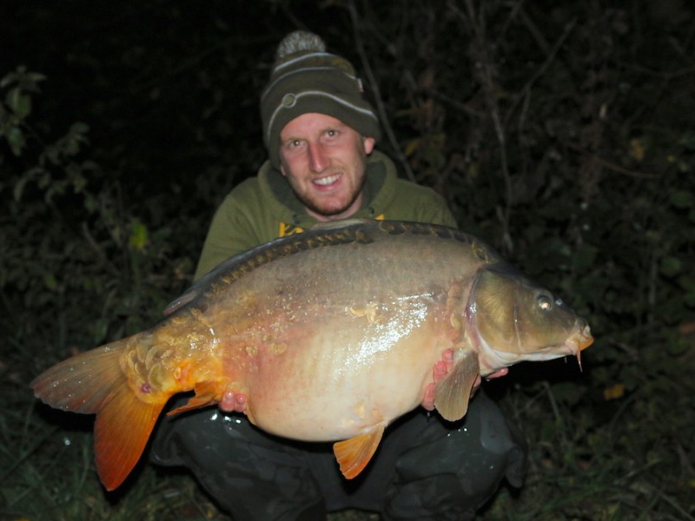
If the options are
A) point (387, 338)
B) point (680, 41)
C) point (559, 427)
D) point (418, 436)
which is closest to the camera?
point (387, 338)

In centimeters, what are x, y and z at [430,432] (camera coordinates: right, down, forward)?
(23, 48, 229)

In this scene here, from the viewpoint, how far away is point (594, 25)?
11.5ft

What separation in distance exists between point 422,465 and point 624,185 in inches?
69.3

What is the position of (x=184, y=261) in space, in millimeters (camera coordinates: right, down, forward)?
(-696, 6, 3454)

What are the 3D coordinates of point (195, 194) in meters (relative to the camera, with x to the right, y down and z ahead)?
(-0.74, -0.32, 3.91)

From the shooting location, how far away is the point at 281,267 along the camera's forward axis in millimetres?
1962

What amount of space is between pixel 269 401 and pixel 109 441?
0.40 m

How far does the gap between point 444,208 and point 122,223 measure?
5.27 feet

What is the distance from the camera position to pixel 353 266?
195 cm

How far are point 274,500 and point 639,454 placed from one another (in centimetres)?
133

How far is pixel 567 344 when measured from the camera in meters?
1.94

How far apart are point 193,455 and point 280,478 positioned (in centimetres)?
25

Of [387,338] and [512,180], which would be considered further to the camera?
[512,180]

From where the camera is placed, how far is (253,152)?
157 inches

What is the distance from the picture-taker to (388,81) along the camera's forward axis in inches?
159

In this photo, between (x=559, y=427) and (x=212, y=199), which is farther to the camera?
(x=212, y=199)

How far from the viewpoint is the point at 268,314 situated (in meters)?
1.93

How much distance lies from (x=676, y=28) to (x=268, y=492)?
3130 mm

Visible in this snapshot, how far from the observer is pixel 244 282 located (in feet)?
6.43

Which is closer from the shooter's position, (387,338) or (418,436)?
(387,338)

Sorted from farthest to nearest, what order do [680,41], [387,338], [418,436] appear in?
1. [680,41]
2. [418,436]
3. [387,338]

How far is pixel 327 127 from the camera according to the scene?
8.24ft
